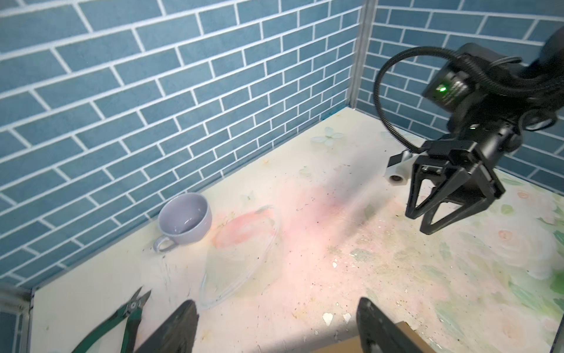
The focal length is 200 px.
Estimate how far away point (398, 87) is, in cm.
72.8
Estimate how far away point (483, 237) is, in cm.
44.4
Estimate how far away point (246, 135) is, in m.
0.655
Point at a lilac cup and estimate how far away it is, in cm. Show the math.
Position in the image: (184, 220)
Edge pixels: (173, 198), (186, 244)
Size in the image = √((186 − 173)² + (244 − 198)²) = 48 px
Real size ≈ 11.7 cm
Distance = focal length × real size ÷ size in the image = 200 × 11.7 ÷ 48 = 48.8 cm
